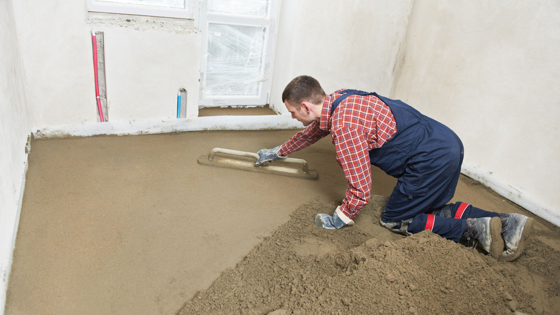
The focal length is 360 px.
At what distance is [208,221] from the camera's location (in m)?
2.09

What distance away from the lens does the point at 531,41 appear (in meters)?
2.54

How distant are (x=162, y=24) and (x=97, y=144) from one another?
1.06m

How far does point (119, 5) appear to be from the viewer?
268 centimetres

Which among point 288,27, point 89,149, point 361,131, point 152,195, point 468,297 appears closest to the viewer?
point 468,297

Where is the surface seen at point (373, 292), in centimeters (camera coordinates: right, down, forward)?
(39, 57, 150)

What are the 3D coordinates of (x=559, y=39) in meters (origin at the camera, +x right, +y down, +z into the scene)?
(1.86, -0.78, 2.39)

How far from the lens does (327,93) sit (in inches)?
142

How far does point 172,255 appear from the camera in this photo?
180 cm

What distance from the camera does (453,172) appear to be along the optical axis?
6.58 ft

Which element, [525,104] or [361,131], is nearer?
[361,131]

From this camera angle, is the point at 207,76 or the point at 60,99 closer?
the point at 60,99

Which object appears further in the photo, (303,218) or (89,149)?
(89,149)

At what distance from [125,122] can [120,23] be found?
0.78 metres

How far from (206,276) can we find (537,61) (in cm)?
261

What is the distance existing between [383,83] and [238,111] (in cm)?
154

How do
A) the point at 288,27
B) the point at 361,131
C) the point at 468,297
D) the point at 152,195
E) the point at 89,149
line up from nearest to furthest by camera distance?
the point at 468,297 < the point at 361,131 < the point at 152,195 < the point at 89,149 < the point at 288,27

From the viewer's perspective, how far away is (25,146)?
2.43m

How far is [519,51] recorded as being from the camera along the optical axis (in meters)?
2.62

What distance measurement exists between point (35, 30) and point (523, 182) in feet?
12.0

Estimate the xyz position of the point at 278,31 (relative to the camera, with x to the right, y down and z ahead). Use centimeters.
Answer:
(-1, -125, 356)

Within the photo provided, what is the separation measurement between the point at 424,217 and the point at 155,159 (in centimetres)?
189

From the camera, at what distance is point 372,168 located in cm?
307
